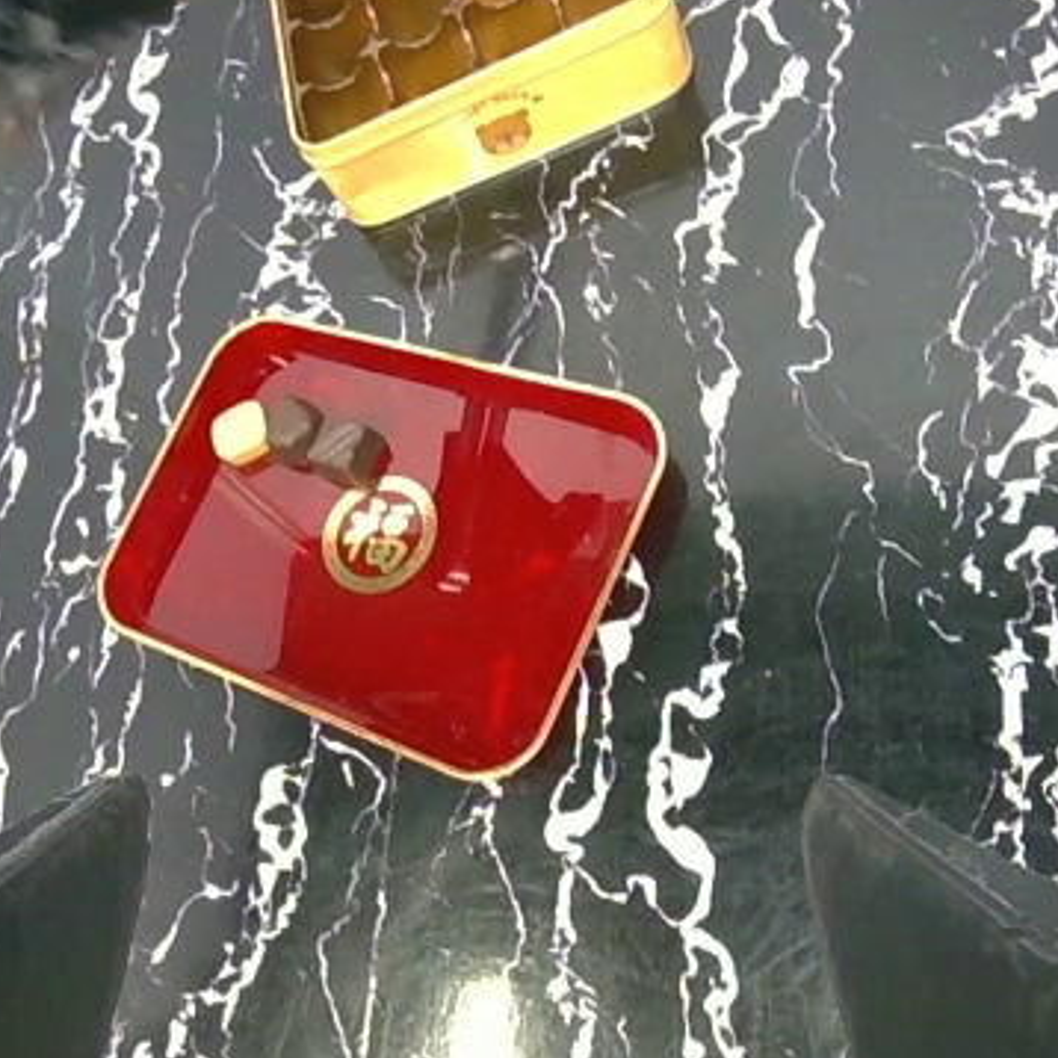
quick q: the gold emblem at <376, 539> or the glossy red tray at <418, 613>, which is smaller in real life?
The gold emblem
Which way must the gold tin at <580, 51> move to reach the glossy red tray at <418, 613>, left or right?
Left
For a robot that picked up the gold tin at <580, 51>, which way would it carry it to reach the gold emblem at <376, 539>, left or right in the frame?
Left
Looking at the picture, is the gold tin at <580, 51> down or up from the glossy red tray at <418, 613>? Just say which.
Up
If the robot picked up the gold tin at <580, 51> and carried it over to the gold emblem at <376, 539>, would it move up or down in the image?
Down
